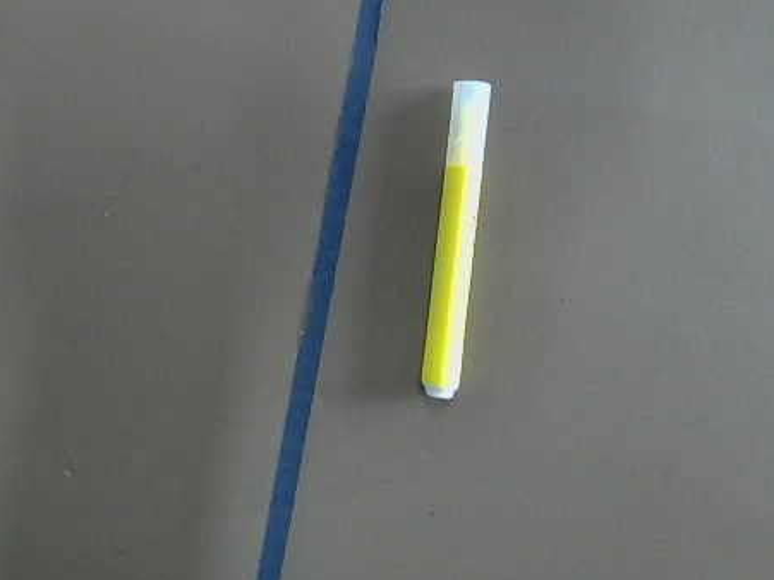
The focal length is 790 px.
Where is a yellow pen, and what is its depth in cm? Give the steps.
Pixel: (452, 271)
Edges: (438, 396), (473, 81)
Apparent size = √((473 - 438)² + (396 - 81)²) = 317 px
Physical size ≈ 13.1 cm
Depth = focal length × physical size / apparent size = 790 × 13.1 / 317 = 32.6 cm
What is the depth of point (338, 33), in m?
0.341
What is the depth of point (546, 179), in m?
0.339
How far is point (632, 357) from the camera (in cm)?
33.8
